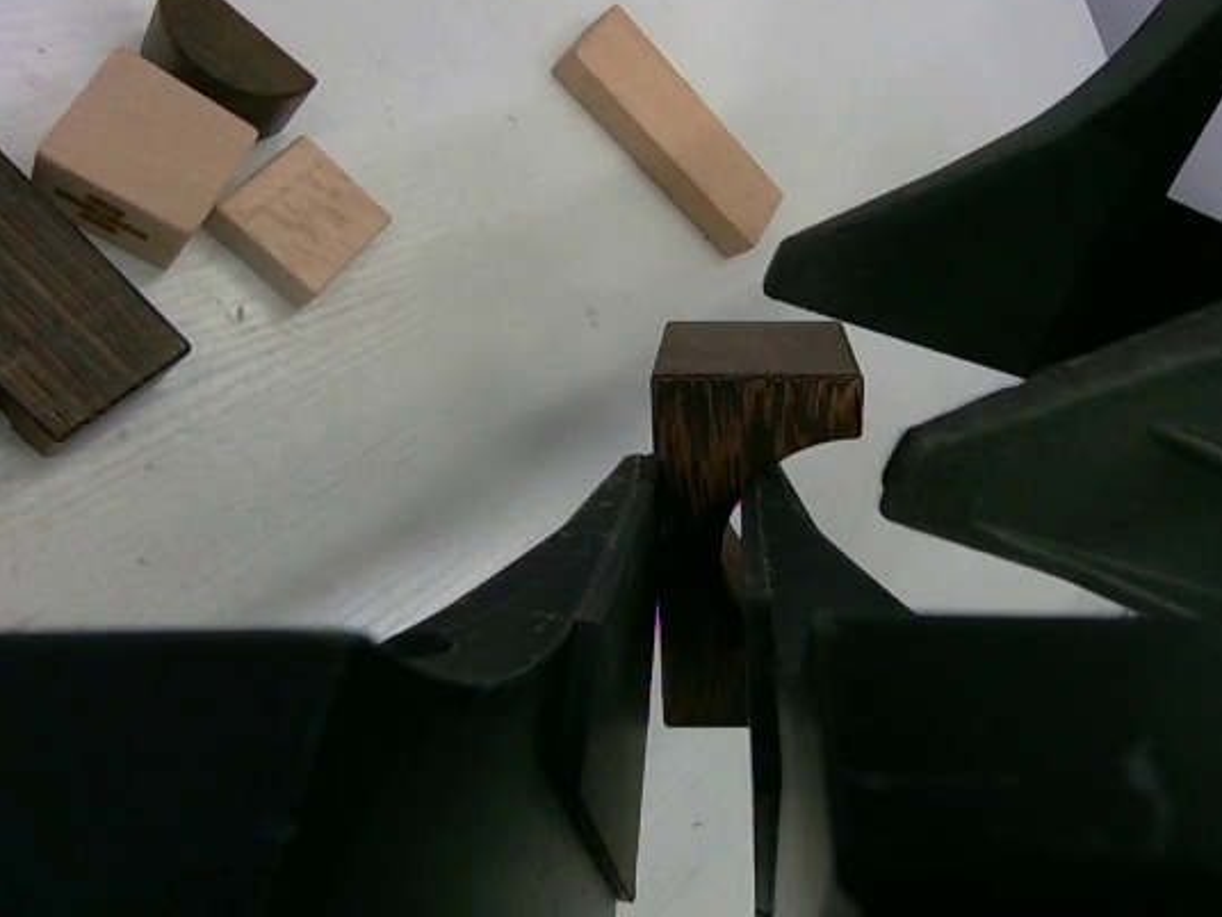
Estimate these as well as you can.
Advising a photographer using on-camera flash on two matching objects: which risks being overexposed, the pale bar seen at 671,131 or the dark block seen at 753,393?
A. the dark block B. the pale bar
A
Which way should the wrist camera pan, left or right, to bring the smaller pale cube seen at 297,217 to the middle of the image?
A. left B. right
A
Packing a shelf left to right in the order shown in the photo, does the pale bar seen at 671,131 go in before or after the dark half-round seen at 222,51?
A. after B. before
A
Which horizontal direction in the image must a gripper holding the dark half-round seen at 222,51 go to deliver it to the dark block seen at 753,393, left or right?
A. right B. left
A
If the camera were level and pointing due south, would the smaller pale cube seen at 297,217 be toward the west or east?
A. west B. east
B
